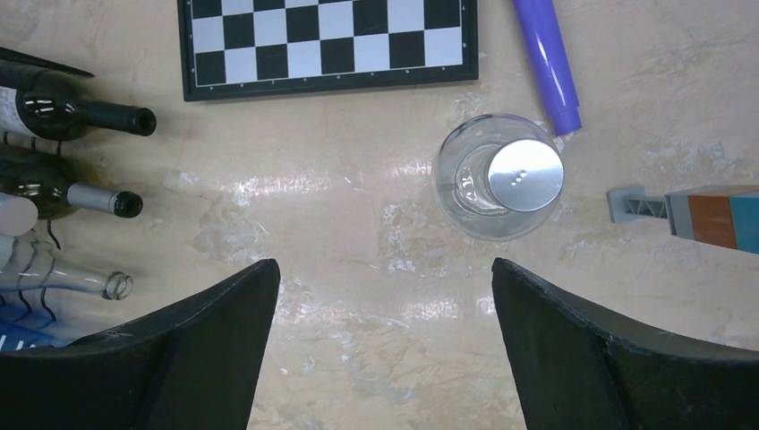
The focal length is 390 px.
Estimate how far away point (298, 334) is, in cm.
45.0
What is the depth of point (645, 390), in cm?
6.4
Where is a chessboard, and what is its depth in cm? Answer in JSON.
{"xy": [264, 47], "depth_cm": 40.8}
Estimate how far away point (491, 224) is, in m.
0.266
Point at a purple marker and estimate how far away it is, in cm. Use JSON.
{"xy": [541, 48], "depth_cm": 35.8}
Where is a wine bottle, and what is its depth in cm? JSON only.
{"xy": [51, 109], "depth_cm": 39.3}
